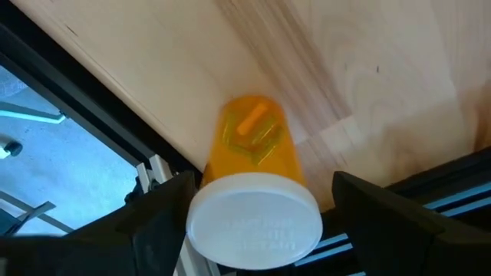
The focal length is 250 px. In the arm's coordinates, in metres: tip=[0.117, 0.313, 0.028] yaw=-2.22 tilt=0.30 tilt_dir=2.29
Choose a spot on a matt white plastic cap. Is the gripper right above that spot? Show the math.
Matt white plastic cap: at (255, 223)
Going straight down, the gripper lands at: (268, 178)
Error right in the picture ≈ -0.005 m
Error up in the picture ≈ 0.014 m (measured parallel to the ground, though from here the point appears below the landing spot)
Picture right, in the arm's axes = (cos(yaw), sin(yaw)) = (cos(-2.22), sin(-2.22)) = (-0.605, -0.797)
Picture up, in the arm's axes = (-sin(yaw), cos(yaw)) = (0.797, -0.605)
Move = error right * picture right + error up * picture up = -0.005 * (-0.605, -0.797) + 0.014 * (0.797, -0.605) = (0.014, -0.004) m
New position = tip + move = (0.117, 0.313) + (0.014, -0.004) = (0.131, 0.309) m
Length of the move = sqrt(0.014^2 + (-0.004)^2) = 0.015 m
Lined up (within 0.02 m)? 0.015 < 0.02, so yes
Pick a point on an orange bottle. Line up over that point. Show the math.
Orange bottle: at (253, 138)
Going straight down, the gripper lands at: (268, 178)
Error right in the picture ≈ -0.008 m
Error up in the picture ≈ 0.012 m
Picture right, in the arm's axes = (cos(yaw), sin(yaw)) = (cos(-2.22), sin(-2.22)) = (-0.605, -0.797)
Picture up, in the arm's axes = (-sin(yaw), cos(yaw)) = (0.797, -0.605)
Move = error right * picture right + error up * picture up = -0.008 * (-0.605, -0.797) + 0.012 * (0.797, -0.605) = (0.014, -0.001) m
New position = tip + move = (0.117, 0.313) + (0.014, -0.001) = (0.131, 0.312) m
Length of the move = sqrt(0.014^2 + (-0.001)^2) = 0.014 m
Lined up before the move (within 0.02 m)? 0.014 < 0.02, so yes
